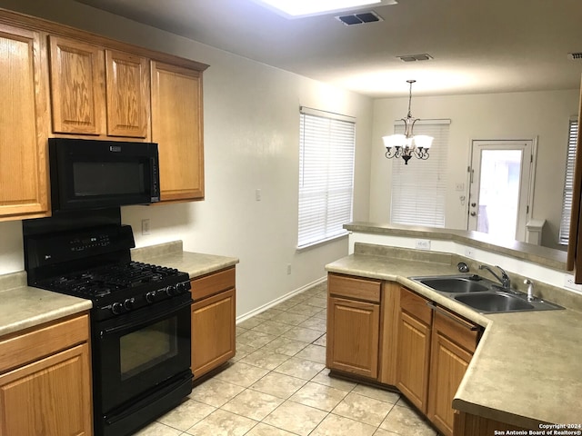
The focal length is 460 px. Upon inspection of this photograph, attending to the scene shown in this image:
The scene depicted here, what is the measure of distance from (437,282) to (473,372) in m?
1.42

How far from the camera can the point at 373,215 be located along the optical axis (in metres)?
7.51

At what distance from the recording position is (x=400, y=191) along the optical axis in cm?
730

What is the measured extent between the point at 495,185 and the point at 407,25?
13.5ft

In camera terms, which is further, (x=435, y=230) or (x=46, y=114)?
(x=435, y=230)

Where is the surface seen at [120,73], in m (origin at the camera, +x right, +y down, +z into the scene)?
(-1.04, -0.89, 2.79)

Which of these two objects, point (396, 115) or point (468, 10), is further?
point (396, 115)

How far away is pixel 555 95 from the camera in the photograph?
6086 millimetres

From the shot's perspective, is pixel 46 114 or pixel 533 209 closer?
pixel 46 114

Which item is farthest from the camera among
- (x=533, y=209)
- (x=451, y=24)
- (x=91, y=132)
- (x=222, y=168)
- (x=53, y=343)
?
(x=533, y=209)

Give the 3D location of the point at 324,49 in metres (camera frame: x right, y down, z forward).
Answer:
(0.29, -1.46, 3.97)

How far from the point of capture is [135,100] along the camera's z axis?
292 centimetres

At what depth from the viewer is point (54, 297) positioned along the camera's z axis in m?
2.40

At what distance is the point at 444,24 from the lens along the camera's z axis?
10.4 feet

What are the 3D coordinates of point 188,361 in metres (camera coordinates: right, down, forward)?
(-0.68, 0.95, 3.04)

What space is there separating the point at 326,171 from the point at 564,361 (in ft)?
14.7

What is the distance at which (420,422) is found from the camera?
2850 mm

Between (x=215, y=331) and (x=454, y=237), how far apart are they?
189 centimetres

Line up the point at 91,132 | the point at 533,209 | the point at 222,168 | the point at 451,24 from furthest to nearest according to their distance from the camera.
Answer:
the point at 533,209, the point at 222,168, the point at 451,24, the point at 91,132

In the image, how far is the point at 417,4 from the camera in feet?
9.04

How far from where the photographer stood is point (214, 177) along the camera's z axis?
4098 millimetres

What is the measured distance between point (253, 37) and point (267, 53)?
1.79 ft

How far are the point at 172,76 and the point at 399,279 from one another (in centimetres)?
208
